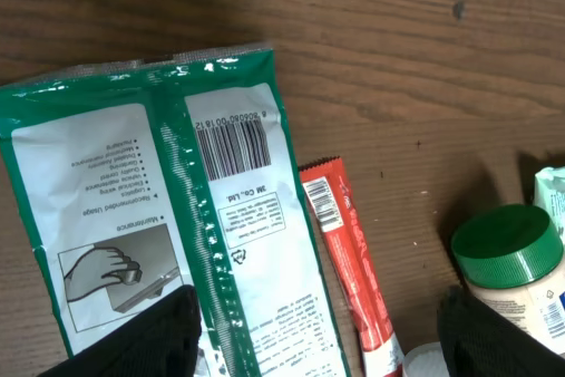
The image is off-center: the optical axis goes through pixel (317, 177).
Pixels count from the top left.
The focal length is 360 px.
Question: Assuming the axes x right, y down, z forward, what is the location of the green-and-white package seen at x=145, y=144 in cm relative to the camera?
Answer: (-8.6, -1.6, 17.9)

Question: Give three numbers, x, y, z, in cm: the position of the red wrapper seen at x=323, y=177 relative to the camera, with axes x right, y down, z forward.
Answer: (0.3, 0.1, 22.7)

